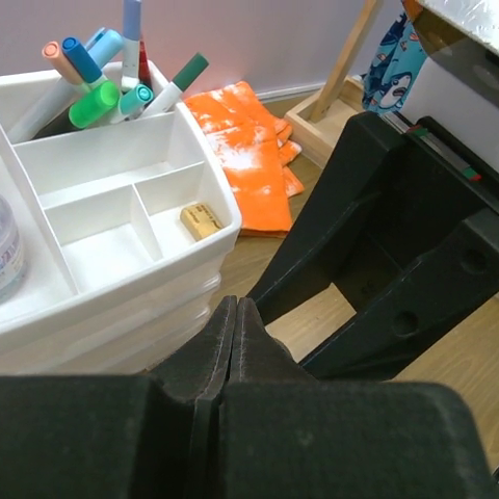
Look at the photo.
Question: Could you figure out which of the green-capped marker at (101, 99) and the tan eraser is farther away?
Answer: the tan eraser

Question: how far between the green-capped marker at (101, 99) and the tan eraser at (198, 218)
Answer: approximately 11.2 cm

Question: What's the physical length of the green-capped marker at (101, 99)?
Answer: approximately 4.0 cm

